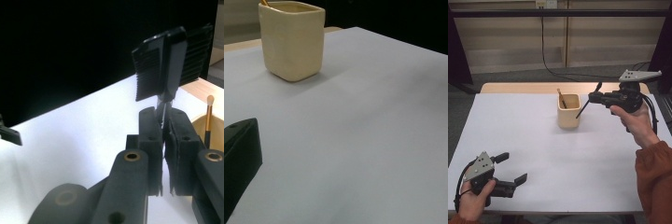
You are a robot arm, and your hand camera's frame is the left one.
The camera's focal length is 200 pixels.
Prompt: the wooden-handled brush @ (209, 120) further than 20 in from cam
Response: No.

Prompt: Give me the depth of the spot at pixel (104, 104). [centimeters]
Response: Approx. 54.7 cm.

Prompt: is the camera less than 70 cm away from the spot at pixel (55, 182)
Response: Yes.

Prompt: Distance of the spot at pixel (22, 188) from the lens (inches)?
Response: Approx. 15.6 in.

